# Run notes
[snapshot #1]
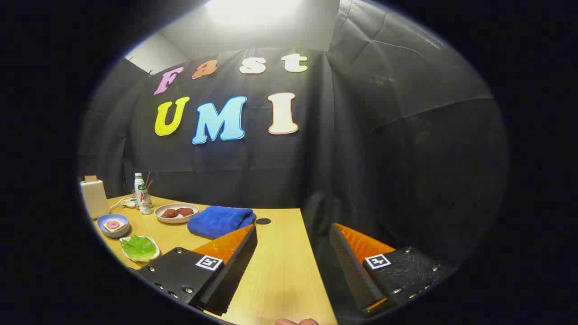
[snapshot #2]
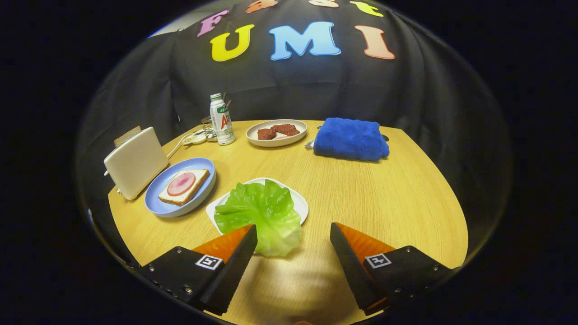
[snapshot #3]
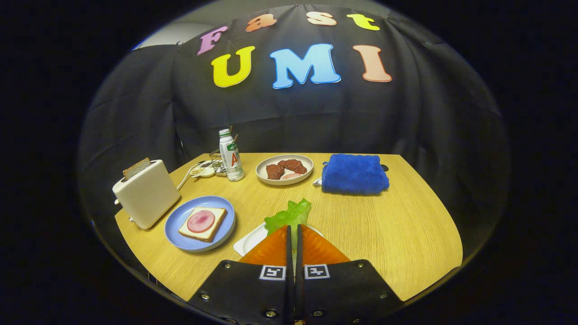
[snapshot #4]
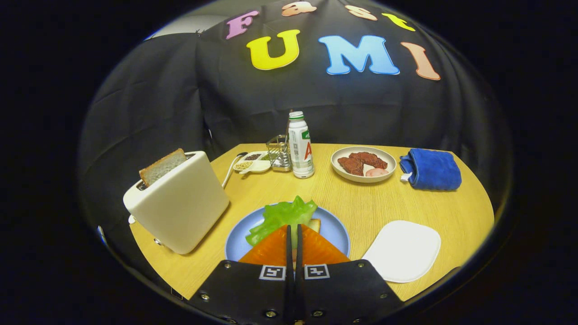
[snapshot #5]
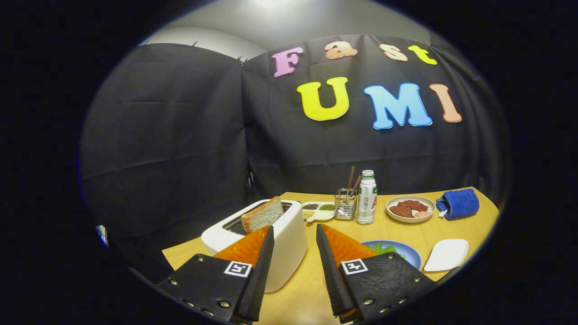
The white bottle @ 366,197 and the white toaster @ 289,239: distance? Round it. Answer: approx. 30 centimeters
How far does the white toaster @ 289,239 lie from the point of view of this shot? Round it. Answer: approx. 23 centimeters
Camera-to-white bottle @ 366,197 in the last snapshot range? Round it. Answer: approx. 41 centimeters
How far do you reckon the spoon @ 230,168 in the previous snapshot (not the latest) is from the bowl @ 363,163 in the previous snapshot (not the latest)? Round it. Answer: approx. 46 centimeters
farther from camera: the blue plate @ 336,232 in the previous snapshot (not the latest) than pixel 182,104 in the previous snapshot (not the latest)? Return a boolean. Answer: false
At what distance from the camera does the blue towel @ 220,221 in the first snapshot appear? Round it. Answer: approx. 37 centimeters
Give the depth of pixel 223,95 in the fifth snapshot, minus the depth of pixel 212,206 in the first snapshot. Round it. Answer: 41 centimeters
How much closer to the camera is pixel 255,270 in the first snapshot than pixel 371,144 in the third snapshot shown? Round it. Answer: 50 centimeters
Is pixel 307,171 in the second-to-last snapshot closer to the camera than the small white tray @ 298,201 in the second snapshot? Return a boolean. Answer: false
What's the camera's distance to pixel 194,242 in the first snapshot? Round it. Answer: approx. 31 centimeters
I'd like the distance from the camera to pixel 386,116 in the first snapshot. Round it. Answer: approx. 44 centimeters
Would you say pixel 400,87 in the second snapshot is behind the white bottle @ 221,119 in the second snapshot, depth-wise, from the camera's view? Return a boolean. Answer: true
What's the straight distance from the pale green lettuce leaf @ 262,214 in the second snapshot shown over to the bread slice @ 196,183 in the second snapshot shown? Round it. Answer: approx. 21 centimeters
